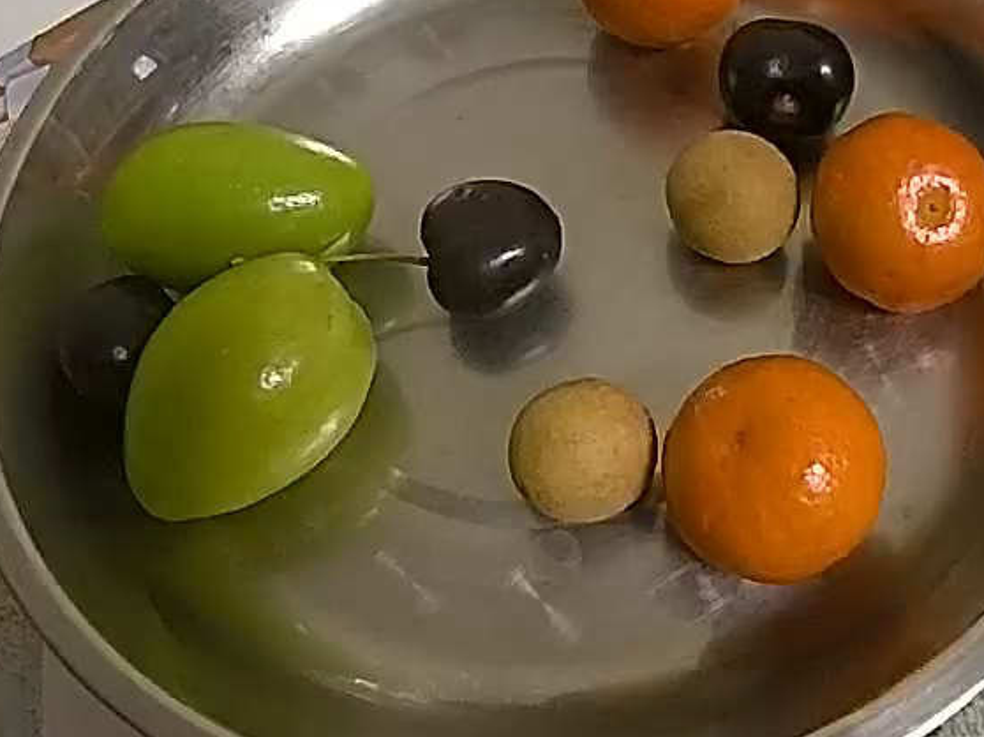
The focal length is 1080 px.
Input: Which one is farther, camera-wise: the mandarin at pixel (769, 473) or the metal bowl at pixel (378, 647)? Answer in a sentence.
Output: In terms of distance to the camera, between the mandarin at pixel (769, 473) and the metal bowl at pixel (378, 647) the larger belongs to the metal bowl.
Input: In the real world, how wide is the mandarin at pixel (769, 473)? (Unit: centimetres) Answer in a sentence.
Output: The true width of the mandarin at pixel (769, 473) is 3.5 cm.
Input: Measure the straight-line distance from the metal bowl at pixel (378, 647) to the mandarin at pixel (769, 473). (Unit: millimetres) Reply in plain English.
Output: Straight-line distance, the metal bowl at pixel (378, 647) to the mandarin at pixel (769, 473): 76 mm.
